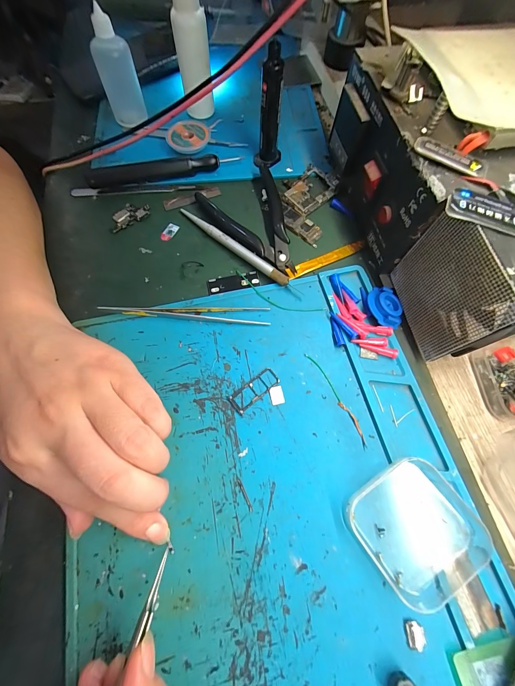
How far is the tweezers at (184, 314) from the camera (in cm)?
21.6
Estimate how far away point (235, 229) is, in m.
0.247
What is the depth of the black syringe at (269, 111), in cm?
24.2
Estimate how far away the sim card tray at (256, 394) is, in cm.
19.8
